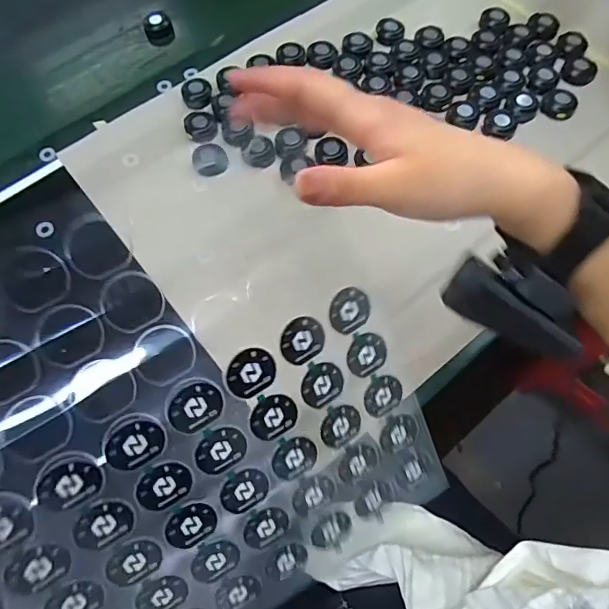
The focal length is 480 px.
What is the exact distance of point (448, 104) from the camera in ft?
1.478

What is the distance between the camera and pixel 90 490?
0.668 feet

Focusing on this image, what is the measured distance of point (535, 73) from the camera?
0.459m

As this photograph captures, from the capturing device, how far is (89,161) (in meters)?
0.439

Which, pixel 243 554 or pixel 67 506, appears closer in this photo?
pixel 67 506

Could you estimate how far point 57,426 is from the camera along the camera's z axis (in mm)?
200

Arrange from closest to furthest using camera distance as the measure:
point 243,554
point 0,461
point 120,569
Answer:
point 0,461, point 120,569, point 243,554

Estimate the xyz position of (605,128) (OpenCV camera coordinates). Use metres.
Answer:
(0.283, -0.165, 0.452)

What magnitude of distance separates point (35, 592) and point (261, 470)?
10.7cm

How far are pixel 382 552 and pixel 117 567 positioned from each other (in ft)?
0.758

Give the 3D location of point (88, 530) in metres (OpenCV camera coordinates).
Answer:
(-0.093, 0.098, 0.208)

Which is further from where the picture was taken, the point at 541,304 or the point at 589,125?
the point at 589,125

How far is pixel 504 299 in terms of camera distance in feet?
0.776

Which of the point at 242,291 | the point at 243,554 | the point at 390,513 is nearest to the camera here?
the point at 243,554

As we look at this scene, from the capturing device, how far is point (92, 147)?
0.447 meters

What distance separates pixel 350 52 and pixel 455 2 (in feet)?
0.437

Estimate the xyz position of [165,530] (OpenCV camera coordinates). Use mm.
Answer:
(-65, 106, 225)

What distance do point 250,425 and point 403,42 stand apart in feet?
1.402

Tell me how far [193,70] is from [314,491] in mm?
423

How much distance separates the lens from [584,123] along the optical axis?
461mm

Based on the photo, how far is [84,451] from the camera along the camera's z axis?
0.201 m

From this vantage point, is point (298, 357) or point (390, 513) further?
point (390, 513)

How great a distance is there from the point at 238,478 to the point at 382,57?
42.0 centimetres
